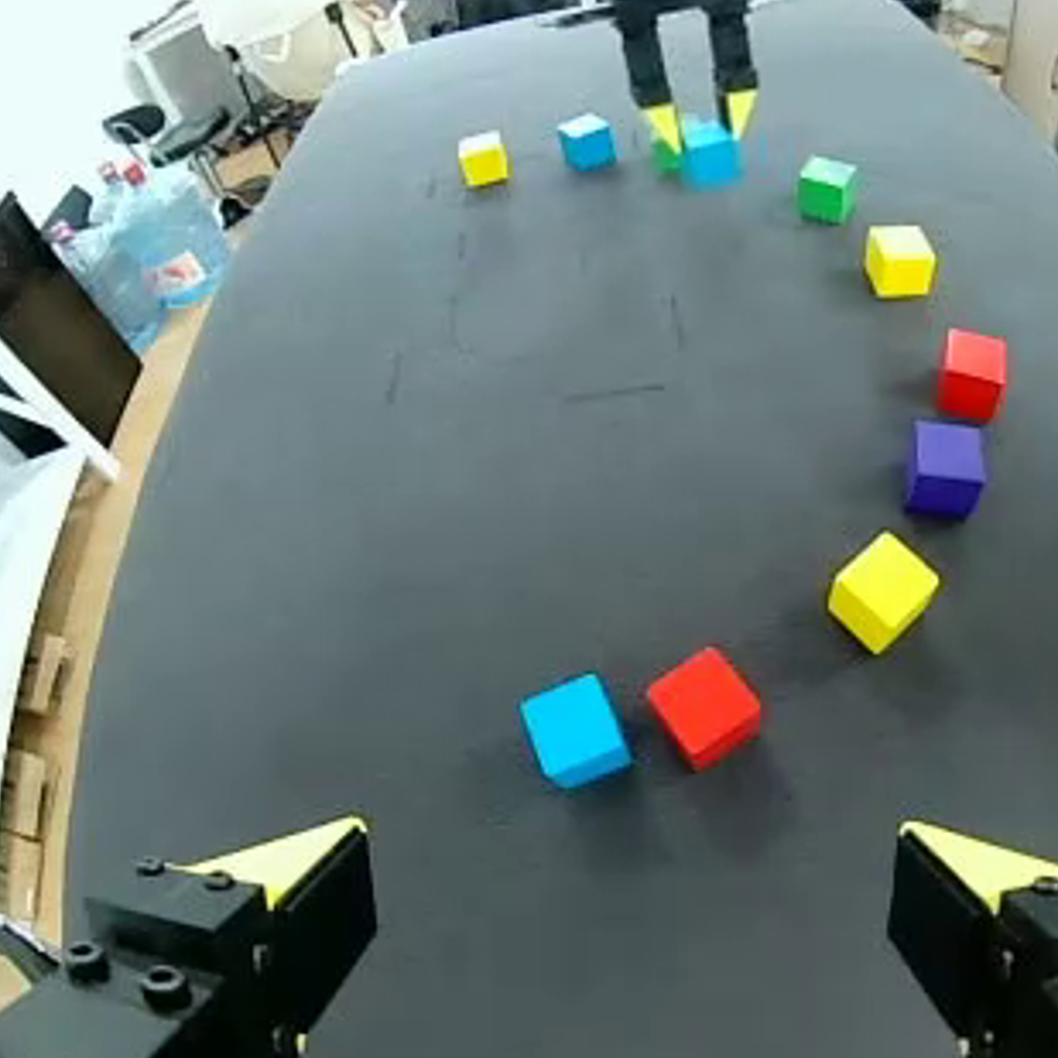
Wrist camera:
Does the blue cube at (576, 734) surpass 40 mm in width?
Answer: No
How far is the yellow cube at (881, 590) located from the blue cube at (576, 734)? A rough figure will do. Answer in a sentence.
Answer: The blue cube at (576, 734) lies at a distance from the yellow cube at (881, 590) of about 125 mm.
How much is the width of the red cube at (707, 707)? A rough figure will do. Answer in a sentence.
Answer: The breadth of the red cube at (707, 707) is about 32 mm.
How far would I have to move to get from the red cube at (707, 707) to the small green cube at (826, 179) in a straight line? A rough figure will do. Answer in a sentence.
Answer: The distance separating the red cube at (707, 707) and the small green cube at (826, 179) is roughly 333 mm.
